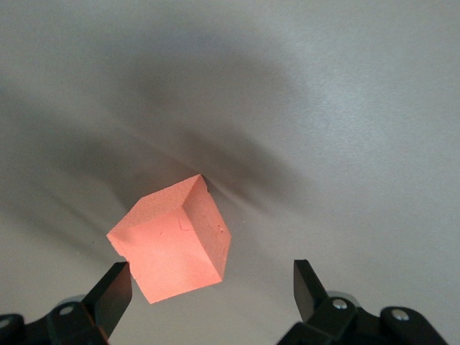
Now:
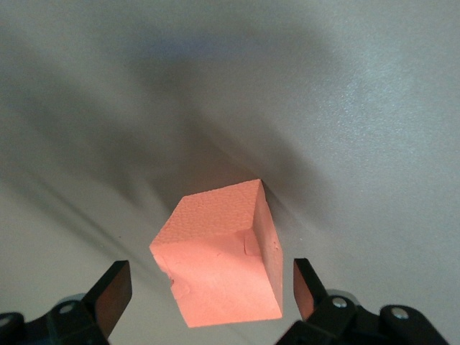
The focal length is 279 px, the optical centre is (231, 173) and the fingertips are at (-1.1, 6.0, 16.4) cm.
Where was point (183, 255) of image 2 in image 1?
[134, 238]
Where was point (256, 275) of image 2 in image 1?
[194, 246]
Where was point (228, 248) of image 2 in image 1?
[167, 226]
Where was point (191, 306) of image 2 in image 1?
[149, 283]
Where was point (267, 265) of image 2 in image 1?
[204, 239]
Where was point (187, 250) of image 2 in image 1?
[136, 233]
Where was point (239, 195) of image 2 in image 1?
[181, 188]
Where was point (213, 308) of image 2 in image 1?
[166, 282]
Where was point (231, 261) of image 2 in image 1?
[172, 237]
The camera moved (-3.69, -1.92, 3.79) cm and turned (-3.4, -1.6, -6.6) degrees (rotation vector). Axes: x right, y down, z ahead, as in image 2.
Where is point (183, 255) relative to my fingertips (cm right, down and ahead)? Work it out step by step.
Same point in image 1: (134, 238)
Lens distortion: small
Without the rotation = (134, 238) rotated by (3.4, 1.6, 6.6) degrees = (138, 209)
Shift in y = 209 - 255 = -46 px
Pixels from centre = 209 - 173 = 36 px
Depth = (focal length * move down - pixels from centre * move ahead) / shift = (279 * (-1.92) - 36 * 3.79) / (-46) = (-535.68 - 136.44) / (-46) = -672.12 / (-46) = 14.6 cm
Right of the camera = (x - centre x) * depth / focal length = (183 - 231) * 14.6 / 279 = -2.5 cm
Down from the camera = (y - centre y) * depth / focal length = (255 - 173) * 14.6 / 279 = 4.3 cm
Offset = (right, down, depth) - fingertips = (-2.5, 4.3, 14.6) - (-1.1, 6.0, 16.4) = (-1.4, -1.7, -1.8) cm
Between the fingers? no
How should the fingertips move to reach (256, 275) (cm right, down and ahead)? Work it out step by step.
Same point in image 1: (194, 246)
Lens distortion: small
Without the rotation = (194, 246) rotated by (3.4, 1.6, 6.6) degrees = (195, 224)
Shift in x = 195 - 256 = -61 px
Pixels from centre = 195 - 231 = -36 px
Depth = (focal length * move right - pixels from centre * move ahead) / shift = (279 * (-3.69) - (-36) * 3.79) / (-61) = (-1029.51 - (-136.44)) / (-61) = -893.07 / (-61) = 14.6 cm
Right of the camera = (x - centre x) * depth / focal length = (256 - 231) * 14.6 / 279 = 1.3 cm
Down from the camera = (y - centre y) * depth / focal length = (275 - 173) * 14.6 / 279 = 5.3 cm
Offset = (right, down, depth) - fingertips = (1.3, 5.3, 14.6) - (-1.1, 6.0, 16.4) = (2.4, -0.7, -1.8) cm
Between the fingers? maybe
